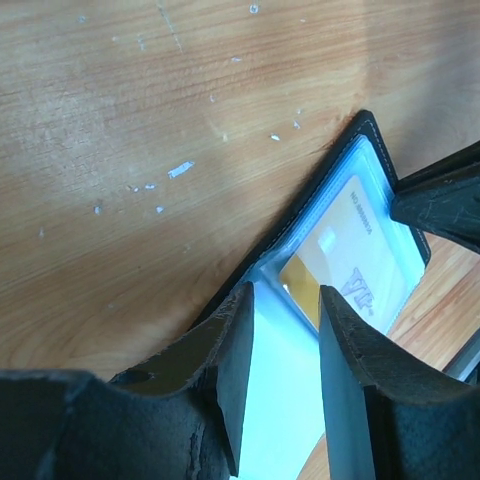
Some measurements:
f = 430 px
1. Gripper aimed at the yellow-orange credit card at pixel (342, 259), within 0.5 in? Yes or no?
No
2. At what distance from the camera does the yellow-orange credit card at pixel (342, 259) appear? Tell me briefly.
Close to 7.1 in.
